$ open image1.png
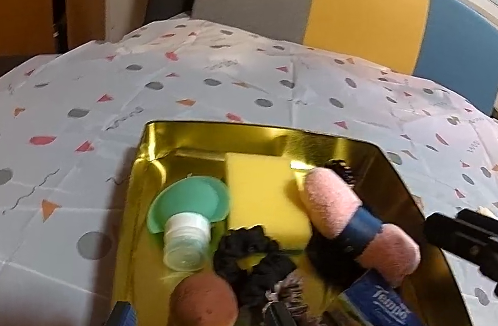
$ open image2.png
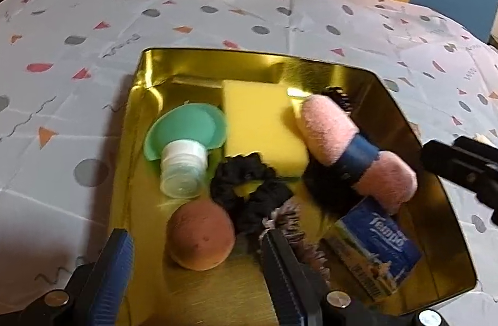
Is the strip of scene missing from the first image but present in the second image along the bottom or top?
bottom
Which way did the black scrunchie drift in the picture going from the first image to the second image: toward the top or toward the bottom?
toward the top
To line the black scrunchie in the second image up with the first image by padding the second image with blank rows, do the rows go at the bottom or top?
top
